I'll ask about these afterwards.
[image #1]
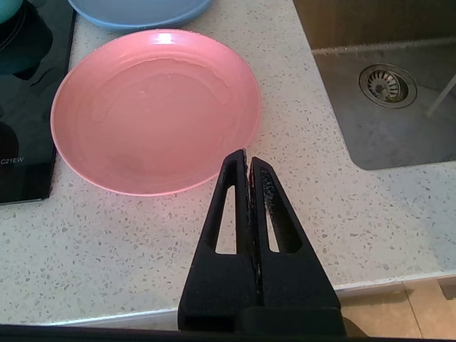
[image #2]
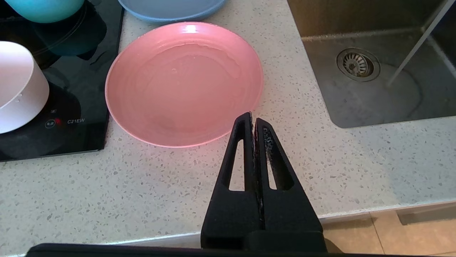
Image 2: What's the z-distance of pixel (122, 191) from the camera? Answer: 26.5 cm
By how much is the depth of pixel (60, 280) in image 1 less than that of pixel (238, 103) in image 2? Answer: 5.4 cm
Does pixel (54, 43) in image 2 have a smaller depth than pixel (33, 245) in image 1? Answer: No
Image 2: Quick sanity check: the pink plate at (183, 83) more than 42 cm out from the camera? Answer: No
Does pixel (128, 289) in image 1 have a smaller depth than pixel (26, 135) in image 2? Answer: Yes
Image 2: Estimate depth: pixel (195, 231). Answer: 24.5 cm
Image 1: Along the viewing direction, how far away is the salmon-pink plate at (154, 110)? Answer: 33.3 cm
